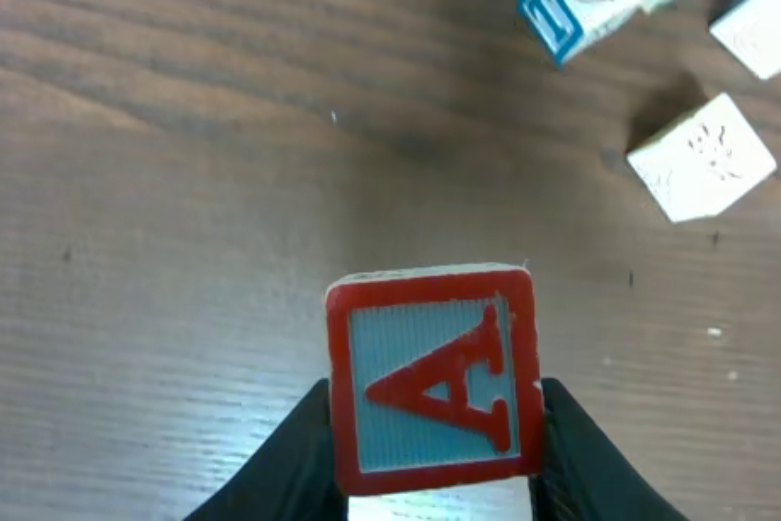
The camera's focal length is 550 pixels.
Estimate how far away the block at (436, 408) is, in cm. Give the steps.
True span ≈ 3.0 cm
Opposite edges: (423, 269), (444, 486)
Span in pixels = √((444 - 423)² + (486 - 269)²) = 218 px
Distance from the camera = focal length × true span / span in pixels = 550 × 3.0 / 218 = 7.6 cm
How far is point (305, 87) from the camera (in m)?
0.204
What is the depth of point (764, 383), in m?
0.210
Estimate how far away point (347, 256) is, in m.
0.199
